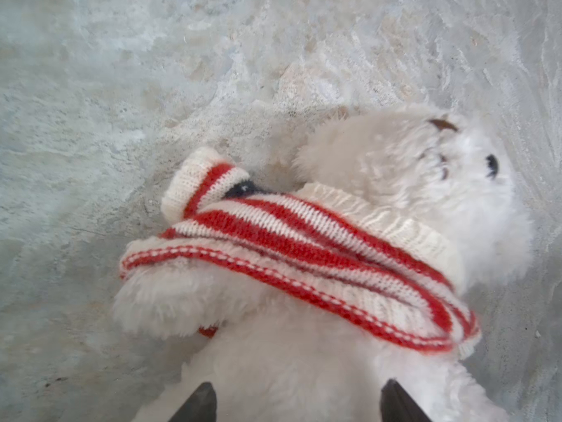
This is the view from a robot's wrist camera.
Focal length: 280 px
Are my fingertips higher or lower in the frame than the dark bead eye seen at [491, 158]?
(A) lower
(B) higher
A
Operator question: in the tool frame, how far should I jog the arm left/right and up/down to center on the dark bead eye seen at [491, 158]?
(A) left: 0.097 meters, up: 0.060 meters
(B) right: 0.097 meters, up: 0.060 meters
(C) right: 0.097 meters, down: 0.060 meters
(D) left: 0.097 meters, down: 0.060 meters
B
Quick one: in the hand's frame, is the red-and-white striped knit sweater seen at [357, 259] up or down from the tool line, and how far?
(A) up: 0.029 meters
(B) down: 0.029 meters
A
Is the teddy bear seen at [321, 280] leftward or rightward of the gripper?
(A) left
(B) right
B
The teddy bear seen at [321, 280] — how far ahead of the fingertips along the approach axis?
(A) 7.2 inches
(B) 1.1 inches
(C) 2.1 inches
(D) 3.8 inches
B
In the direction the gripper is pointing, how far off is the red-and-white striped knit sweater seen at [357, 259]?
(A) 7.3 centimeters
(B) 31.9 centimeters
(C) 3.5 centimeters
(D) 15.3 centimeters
C
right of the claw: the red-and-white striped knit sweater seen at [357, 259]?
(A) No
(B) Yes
B
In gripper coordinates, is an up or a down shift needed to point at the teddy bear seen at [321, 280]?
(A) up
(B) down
A
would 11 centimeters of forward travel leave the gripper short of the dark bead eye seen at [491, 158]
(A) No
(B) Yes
A
